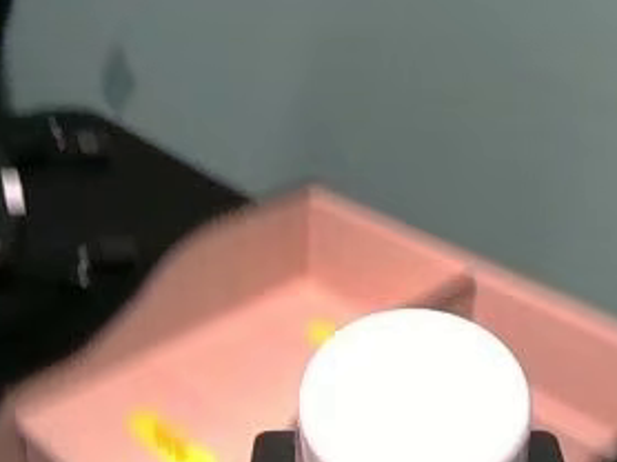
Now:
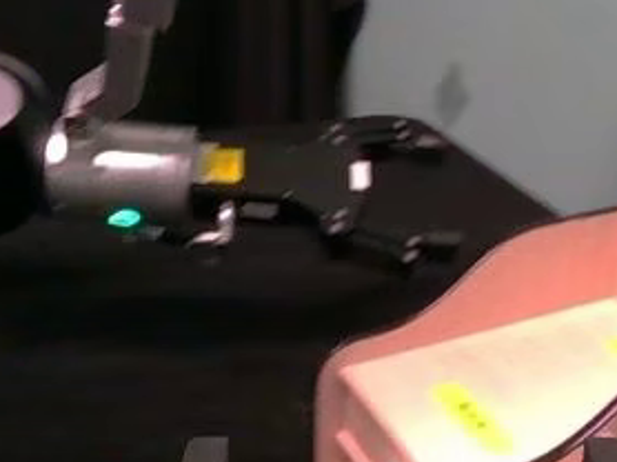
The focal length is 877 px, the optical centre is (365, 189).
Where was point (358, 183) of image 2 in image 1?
[11, 202]
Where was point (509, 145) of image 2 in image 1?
[186, 128]
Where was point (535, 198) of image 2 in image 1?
[219, 180]
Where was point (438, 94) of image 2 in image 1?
[104, 79]
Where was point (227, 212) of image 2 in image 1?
out of view
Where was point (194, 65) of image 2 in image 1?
out of view
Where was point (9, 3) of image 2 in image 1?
out of view
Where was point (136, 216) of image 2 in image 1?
out of view
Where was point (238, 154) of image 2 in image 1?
out of view
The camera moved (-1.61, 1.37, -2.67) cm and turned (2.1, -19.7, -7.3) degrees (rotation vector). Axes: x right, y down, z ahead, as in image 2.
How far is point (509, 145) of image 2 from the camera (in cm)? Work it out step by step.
In image 1: (186, 128)
Lens distortion: small
Corrected for the turn = (186, 128) rotated by (-2.1, 19.7, 7.3) degrees = (497, 158)
Parallax in y = 158 - 145 = 13 px
Pixels from centre = 158 - 189 = -31 px
Depth = (focal length * move down - pixels from centre * move ahead) / parallax = (877 * 1.37 - (-31) * (-2.67)) / 13 = (1201.49 - 82.77) / 13 = 1118.72 / 13 = 86.1 cm
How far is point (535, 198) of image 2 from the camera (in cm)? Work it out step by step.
In image 1: (219, 180)
Lens distortion: small
Corrected for the turn = (219, 180) rotated by (-2.1, 19.7, 7.3) degrees = (523, 213)
Parallax in y = 213 - 198 = 15 px
Pixels from centre = 213 - 189 = 24 px
Depth = (focal length * move down - pixels from centre * move ahead) / parallax = (877 * 1.37 - 24 * (-2.67)) / 15 = (1201.49 - (-64.08)) / 15 = 1265.57 / 15 = 84.4 cm
